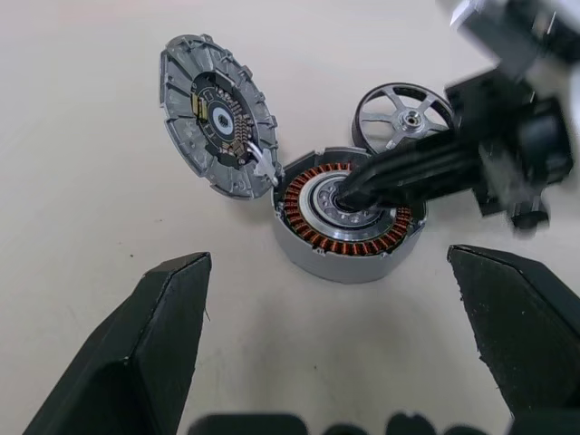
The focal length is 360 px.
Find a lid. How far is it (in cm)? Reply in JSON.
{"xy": [220, 122], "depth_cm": 18.9}
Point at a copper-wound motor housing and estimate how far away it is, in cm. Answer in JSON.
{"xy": [339, 245], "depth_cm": 19.2}
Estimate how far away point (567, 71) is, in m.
0.117
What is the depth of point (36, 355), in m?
0.169
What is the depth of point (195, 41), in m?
0.180
